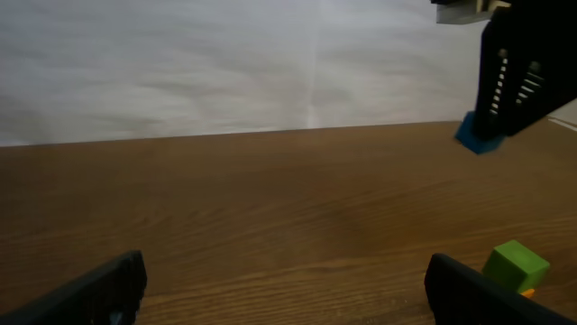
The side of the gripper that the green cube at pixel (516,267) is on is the right.
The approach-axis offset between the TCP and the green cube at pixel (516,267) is 12 centimetres.
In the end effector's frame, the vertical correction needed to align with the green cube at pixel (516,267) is 11 centimetres down.
